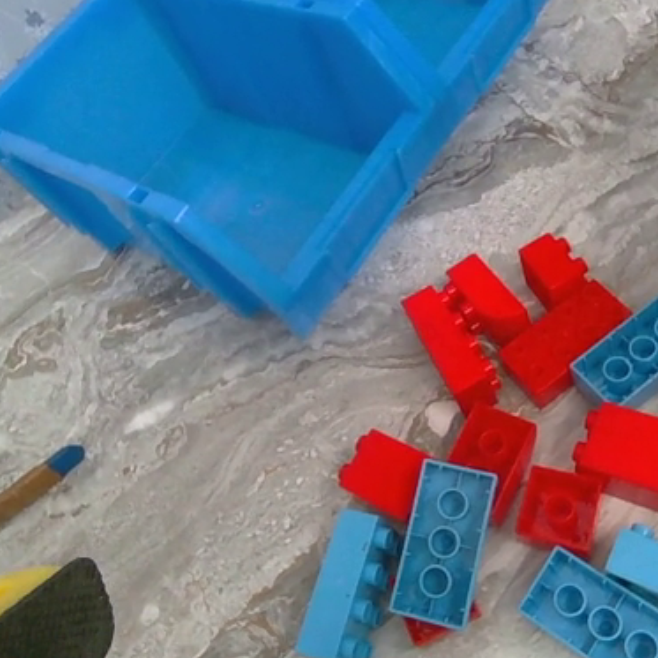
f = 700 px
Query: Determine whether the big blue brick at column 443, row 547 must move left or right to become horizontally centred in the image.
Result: left
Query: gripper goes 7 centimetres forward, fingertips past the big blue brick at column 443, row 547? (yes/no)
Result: No.
